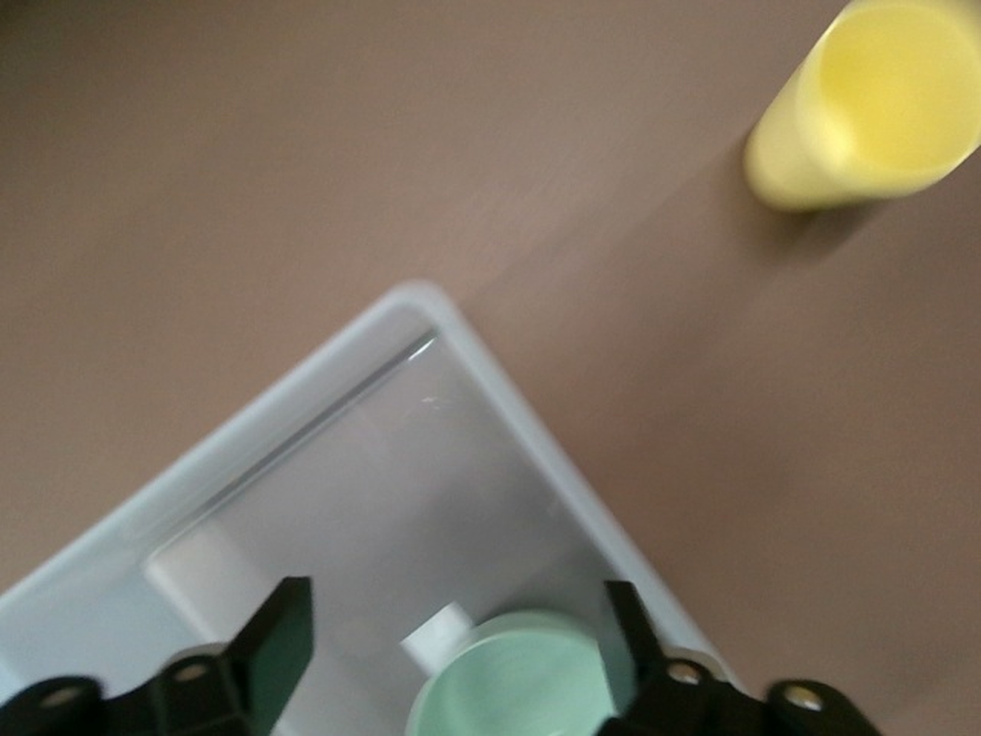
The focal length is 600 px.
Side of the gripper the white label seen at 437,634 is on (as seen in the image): left
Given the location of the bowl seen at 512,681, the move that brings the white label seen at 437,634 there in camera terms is 42 mm to the right, 26 mm down and 2 mm back.
